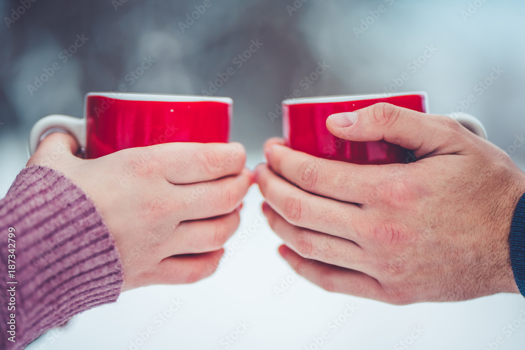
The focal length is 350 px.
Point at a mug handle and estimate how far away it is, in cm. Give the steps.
Position in the image: (57, 126)
Opposite edges: (29, 134), (85, 125)
Size in pixels = √((85 − 29)² + (134 − 125)²) = 57 px
Physical size ≈ 3.4 cm
Distance from the camera = focal length × physical size / size in pixels = 350 × 3.4 / 57 = 20.9 cm
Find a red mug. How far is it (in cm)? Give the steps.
Position in the image: (140, 122)
Opposite edges: (32, 130), (230, 114)
Size in pixels = √((230 − 32)² + (130 − 114)²) = 199 px
Physical size ≈ 10.9 cm
Distance from the camera = focal length × physical size / size in pixels = 350 × 10.9 / 199 = 19.2 cm
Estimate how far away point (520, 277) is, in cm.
18.1
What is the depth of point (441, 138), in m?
0.178
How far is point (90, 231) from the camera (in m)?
0.162
